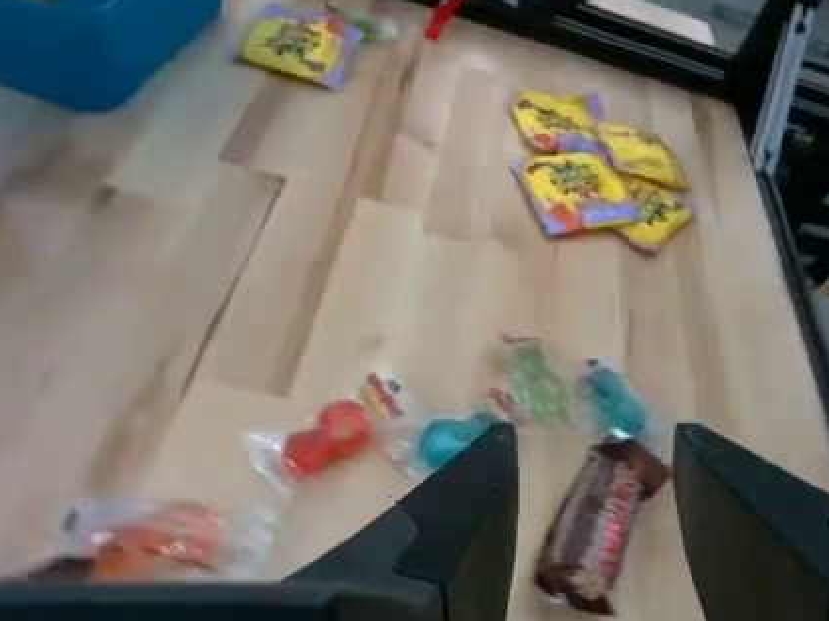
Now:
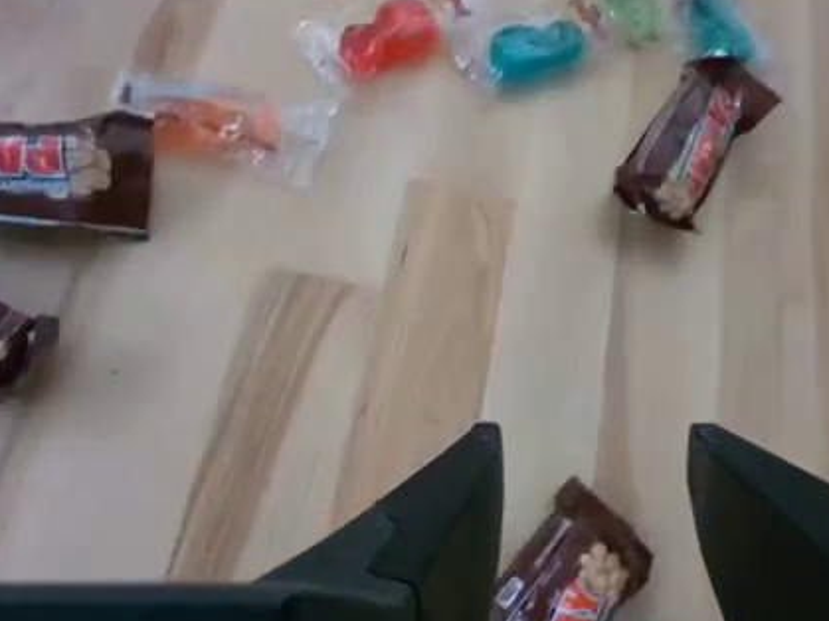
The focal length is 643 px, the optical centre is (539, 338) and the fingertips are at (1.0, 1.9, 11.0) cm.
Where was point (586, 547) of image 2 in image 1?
out of view
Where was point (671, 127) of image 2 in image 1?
[581, 512]
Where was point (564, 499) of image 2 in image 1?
out of view
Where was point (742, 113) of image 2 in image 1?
[642, 487]
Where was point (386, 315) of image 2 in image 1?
out of view
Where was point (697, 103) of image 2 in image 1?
[602, 485]
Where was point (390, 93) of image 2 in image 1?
[329, 486]
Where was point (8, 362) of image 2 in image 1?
out of view
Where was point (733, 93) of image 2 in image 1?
[632, 470]
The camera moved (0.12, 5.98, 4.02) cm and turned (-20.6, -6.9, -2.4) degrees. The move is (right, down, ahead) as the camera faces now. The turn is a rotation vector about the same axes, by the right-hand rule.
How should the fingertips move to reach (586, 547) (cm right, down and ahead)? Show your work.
Same point in image 1: out of view, so can't triangulate
Depth by eye ≈ 21.2 cm
Right of the camera = (x - centre x) * depth / focal length = (586 - 539) * 21.2 / 643 = 1.5 cm
Down from the camera = (y - centre y) * depth / focal length = (547 - 338) * 21.2 / 643 = 6.9 cm
From the fingertips = (right, down, depth) - fingertips = (1.5, 6.9, 21.2) - (1.0, 1.9, 11.0) = (0.5, 5.0, 10.2) cm
Between the fingers? no
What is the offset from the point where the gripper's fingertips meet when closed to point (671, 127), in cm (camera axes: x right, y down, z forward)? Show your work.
Same point in image 1: (581, 512)
Lens distortion: small
With the camera's turn undone = (581, 512) rotated by (20.6, 6.9, 2.4) degrees = (656, 280)
Disparity in y = 280 - 127 = 153 px
Pixels from centre = 280 - 338 = -58 px
Depth = (focal length * move down - pixels from centre * move ahead) / disparity = (643 * 5.98 - (-58) * 4.02) / 153 = (3845.14 - (-233.16)) / 153 = 4078.3 / 153 = 26.7 cm
Right of the camera = (x - centre x) * depth / focal length = (671 - 539) * 26.7 / 643 = 5.5 cm
Down from the camera = (y - centre y) * depth / focal length = (127 - 338) * 26.7 / 643 = -8.8 cm
From the fingertips = (right, down, depth) - fingertips = (5.5, -8.8, 26.7) - (1.0, 1.9, 11.0) = (4.5, -10.7, 15.7) cm
Between the fingers? no
